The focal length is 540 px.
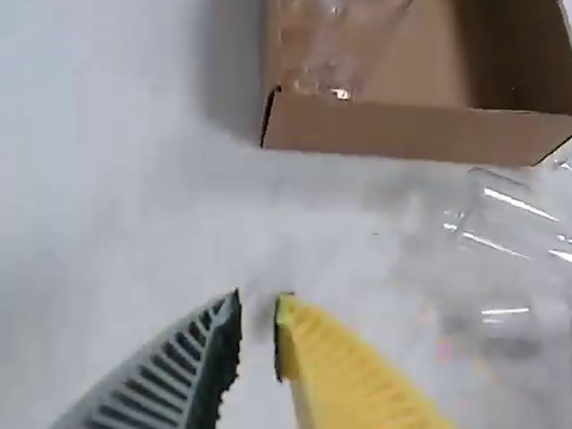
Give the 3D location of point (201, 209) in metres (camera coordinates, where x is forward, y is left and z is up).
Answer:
(0.259, 0.041, 0.003)

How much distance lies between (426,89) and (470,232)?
0.282 feet

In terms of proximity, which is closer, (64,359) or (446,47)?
(64,359)

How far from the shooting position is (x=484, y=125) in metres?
0.263

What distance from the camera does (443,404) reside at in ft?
0.804

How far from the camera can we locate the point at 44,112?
26.4cm

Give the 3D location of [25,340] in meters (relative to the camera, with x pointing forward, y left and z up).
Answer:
(0.224, 0.107, -0.052)

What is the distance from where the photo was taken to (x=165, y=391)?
0.304 feet

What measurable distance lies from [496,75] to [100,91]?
22.5 cm

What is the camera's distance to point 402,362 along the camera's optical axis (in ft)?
0.814

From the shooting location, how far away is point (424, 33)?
321 mm

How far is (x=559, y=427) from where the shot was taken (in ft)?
0.822

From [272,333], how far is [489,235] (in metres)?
0.125

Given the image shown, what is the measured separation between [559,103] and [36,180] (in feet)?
0.847

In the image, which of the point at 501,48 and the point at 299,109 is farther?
the point at 501,48

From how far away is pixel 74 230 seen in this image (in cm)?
24.5

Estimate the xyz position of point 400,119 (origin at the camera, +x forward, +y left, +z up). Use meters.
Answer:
(0.255, -0.055, 0.045)

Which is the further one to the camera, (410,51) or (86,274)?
(410,51)

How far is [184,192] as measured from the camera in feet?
0.855

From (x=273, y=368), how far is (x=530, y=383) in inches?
4.78

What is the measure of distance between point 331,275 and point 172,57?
0.145 m
